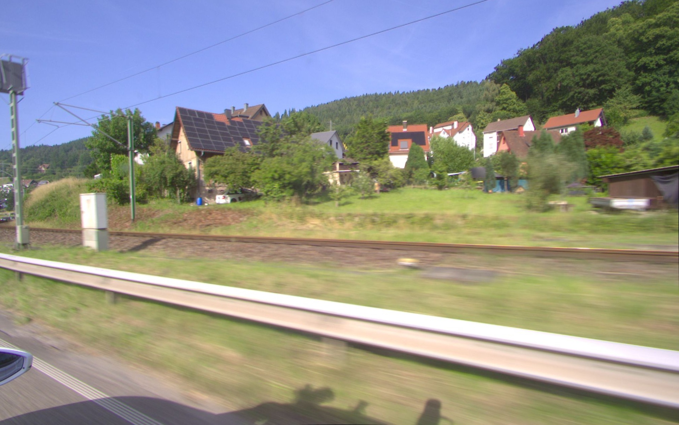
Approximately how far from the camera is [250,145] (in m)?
37.3

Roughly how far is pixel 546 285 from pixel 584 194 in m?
27.8

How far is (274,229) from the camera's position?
17735mm

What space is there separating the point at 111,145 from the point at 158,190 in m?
14.1

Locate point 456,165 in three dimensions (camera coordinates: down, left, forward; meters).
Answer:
(-8.71, -19.62, 58.48)

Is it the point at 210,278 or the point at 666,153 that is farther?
the point at 666,153

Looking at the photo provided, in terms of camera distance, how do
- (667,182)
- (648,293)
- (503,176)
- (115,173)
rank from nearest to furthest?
(648,293) → (667,182) → (503,176) → (115,173)

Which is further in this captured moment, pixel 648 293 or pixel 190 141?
pixel 190 141

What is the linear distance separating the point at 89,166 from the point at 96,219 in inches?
3123

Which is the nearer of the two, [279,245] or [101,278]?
[101,278]

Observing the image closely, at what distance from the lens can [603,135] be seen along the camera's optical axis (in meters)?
54.5

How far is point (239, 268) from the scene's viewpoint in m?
6.81

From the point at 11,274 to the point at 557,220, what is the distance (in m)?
16.1

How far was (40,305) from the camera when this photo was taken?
5.65 m

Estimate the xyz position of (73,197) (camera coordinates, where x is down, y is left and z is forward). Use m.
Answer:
(-2.64, 34.64, 45.02)

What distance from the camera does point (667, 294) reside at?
4.23 meters

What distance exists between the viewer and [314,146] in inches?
1104

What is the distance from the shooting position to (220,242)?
10450 millimetres

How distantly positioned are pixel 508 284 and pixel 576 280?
1123mm

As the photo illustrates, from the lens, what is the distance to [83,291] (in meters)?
6.05

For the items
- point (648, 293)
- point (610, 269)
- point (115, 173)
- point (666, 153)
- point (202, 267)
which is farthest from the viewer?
point (115, 173)

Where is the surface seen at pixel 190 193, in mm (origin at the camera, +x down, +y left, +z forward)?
(-2371, 14613, 33902)

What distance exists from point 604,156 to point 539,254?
2922cm
